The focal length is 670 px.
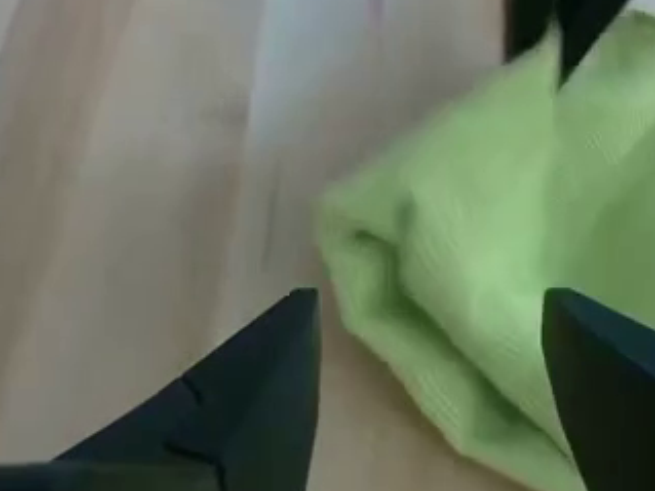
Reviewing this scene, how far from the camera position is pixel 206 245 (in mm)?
190

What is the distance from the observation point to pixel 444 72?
253 millimetres

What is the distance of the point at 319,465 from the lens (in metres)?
0.167

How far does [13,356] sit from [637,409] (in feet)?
0.458

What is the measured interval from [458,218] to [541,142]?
3.7 cm

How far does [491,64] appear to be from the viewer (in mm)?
264

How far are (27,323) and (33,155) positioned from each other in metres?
0.050

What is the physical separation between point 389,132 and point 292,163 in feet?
0.128

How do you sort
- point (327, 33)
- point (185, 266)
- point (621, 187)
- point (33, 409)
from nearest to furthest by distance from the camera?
point (33, 409) → point (185, 266) → point (621, 187) → point (327, 33)

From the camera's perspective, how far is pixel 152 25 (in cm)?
22.7

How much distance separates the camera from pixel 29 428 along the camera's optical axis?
0.157 meters

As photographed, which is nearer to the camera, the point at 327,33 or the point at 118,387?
the point at 118,387

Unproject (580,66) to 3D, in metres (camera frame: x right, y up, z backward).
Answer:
(0.076, 0.054, -0.194)

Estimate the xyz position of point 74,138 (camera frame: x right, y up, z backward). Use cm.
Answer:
(-7.2, 3.1, -19.8)

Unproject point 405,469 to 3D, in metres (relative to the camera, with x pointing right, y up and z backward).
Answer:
(0.020, -0.056, -0.172)

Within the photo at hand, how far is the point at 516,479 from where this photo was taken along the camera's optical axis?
6.75 inches

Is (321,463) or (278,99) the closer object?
(321,463)

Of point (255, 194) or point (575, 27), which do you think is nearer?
point (575, 27)

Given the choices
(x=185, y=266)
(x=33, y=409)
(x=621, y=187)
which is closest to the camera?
(x=33, y=409)

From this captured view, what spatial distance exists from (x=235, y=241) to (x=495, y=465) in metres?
0.092

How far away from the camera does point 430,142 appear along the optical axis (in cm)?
15.6

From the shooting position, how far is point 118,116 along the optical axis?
0.205 metres

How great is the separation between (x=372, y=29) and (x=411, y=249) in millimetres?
130
